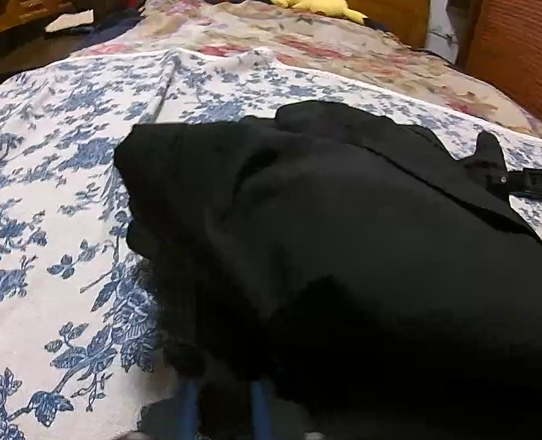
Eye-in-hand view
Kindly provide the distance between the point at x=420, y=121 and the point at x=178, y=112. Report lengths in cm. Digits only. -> 39.5
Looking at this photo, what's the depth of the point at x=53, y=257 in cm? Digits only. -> 17.2
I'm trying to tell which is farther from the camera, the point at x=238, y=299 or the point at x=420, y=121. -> point at x=420, y=121
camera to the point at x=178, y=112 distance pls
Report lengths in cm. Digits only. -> 37.3
